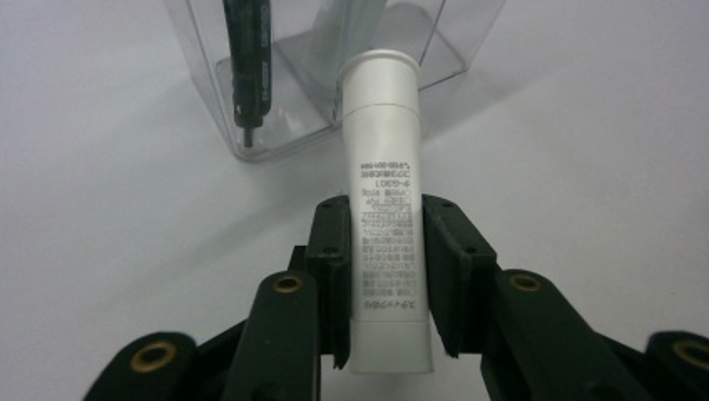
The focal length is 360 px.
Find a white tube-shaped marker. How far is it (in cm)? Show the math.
Location: (385, 208)
Opposite edges: (380, 50), (392, 371)
Size in pixels = √((392 - 380)² + (371 - 50)²) = 321 px
True size ≈ 7.4 cm
Distance = focal length × true size / size in pixels = 360 × 7.4 / 321 = 8.3 cm
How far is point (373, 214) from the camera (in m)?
0.080
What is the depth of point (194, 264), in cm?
12.7
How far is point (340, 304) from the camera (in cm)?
7.3
